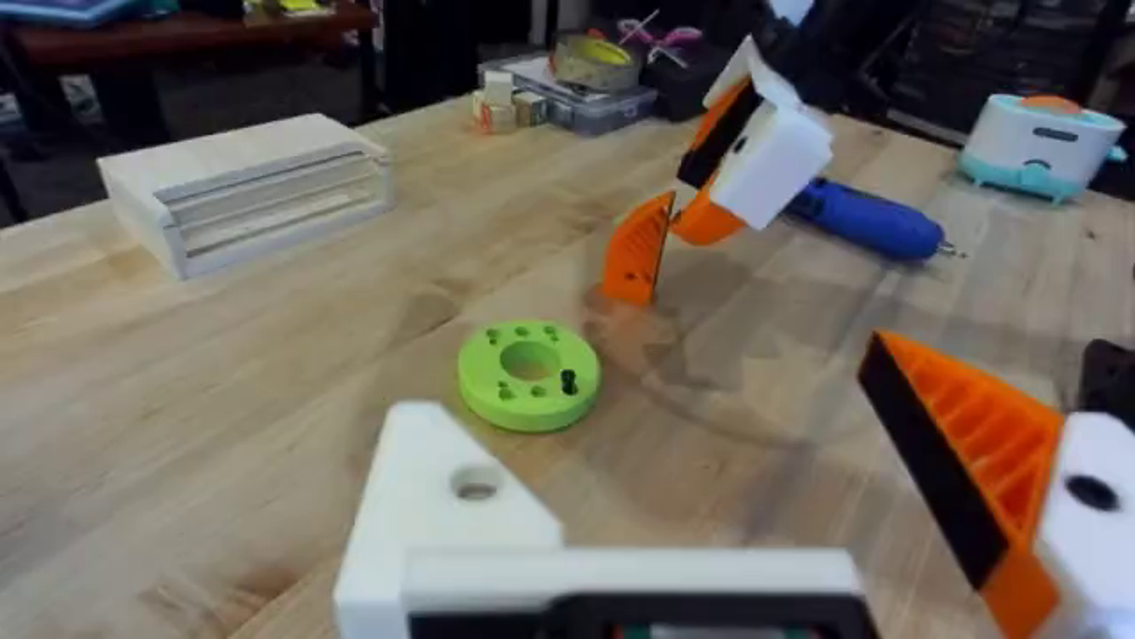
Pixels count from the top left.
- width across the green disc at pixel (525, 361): 0.085 m
